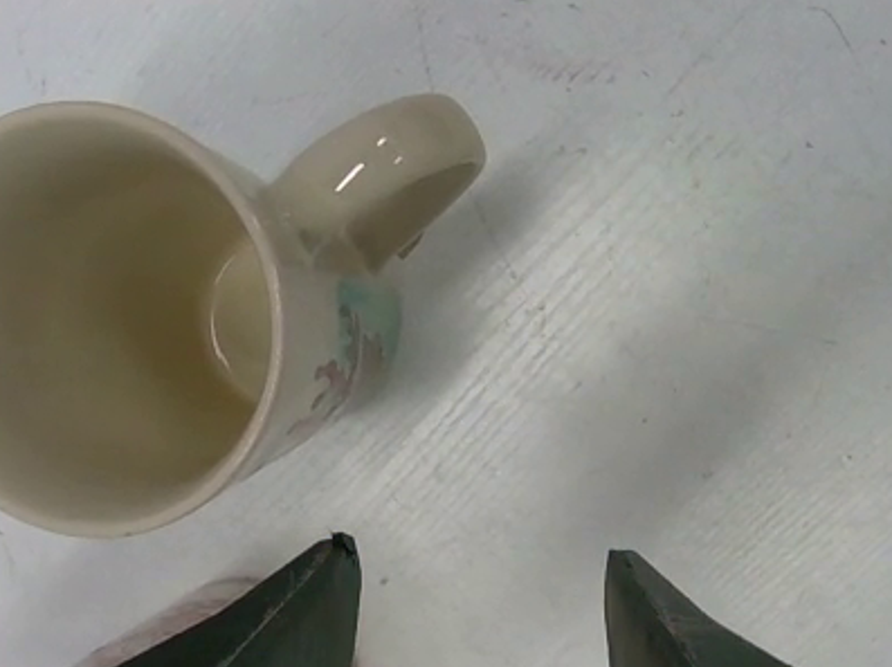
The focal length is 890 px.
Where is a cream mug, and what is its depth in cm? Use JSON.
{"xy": [129, 320], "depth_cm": 26.6}
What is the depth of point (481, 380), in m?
0.316
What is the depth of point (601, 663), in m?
0.327
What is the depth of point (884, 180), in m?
0.289
